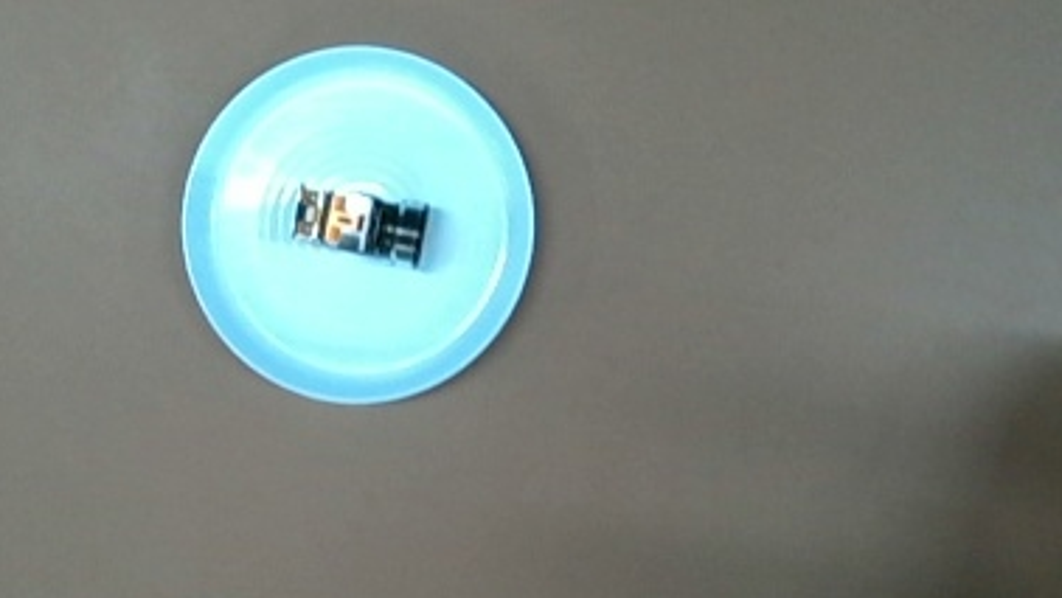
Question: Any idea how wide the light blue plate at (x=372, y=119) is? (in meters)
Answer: 0.185

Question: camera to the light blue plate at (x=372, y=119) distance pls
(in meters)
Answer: 0.575

